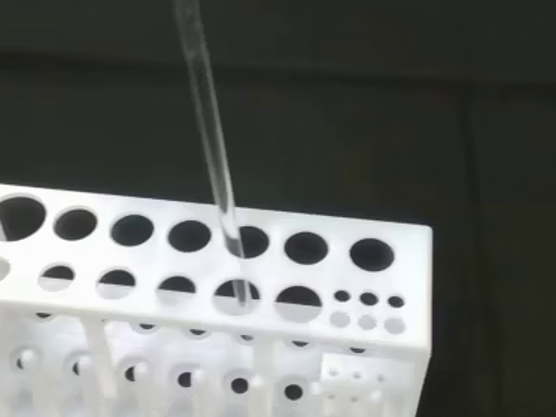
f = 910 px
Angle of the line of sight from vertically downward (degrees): 40°
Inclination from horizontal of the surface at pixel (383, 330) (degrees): 3°
